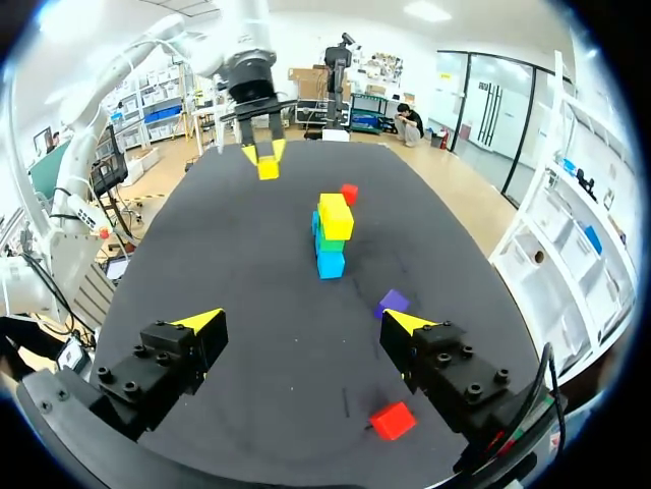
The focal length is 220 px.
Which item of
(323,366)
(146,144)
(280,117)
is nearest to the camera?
(323,366)

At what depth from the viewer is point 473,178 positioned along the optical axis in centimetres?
269.0

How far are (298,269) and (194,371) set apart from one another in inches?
9.44

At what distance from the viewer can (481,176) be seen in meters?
2.85

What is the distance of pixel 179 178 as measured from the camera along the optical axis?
2087 mm

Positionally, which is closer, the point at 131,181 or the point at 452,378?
the point at 452,378

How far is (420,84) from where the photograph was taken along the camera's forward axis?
349.8cm

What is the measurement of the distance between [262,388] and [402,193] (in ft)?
1.59

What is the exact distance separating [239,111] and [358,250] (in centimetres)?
30.2

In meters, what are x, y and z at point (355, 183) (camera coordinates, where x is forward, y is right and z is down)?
(0.497, 0.105, -0.128)

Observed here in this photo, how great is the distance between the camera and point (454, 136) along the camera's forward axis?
3.60 meters

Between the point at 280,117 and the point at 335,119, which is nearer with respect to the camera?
the point at 280,117

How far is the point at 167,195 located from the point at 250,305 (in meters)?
2.17

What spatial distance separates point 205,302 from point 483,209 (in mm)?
2901

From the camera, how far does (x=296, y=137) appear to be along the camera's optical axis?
10.466 feet

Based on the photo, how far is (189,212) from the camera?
39.0cm

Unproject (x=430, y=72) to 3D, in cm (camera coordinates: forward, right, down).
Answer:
(326.4, 274.0, -378.0)

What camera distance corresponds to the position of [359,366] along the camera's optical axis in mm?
202

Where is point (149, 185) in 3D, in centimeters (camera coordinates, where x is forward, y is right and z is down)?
(200.6, -196.8, -62.3)

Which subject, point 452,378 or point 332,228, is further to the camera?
point 332,228

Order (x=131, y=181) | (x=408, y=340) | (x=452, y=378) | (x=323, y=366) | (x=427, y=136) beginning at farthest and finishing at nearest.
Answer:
(x=427, y=136)
(x=131, y=181)
(x=323, y=366)
(x=408, y=340)
(x=452, y=378)

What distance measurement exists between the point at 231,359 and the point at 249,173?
0.44 meters

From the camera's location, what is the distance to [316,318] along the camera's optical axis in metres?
0.25
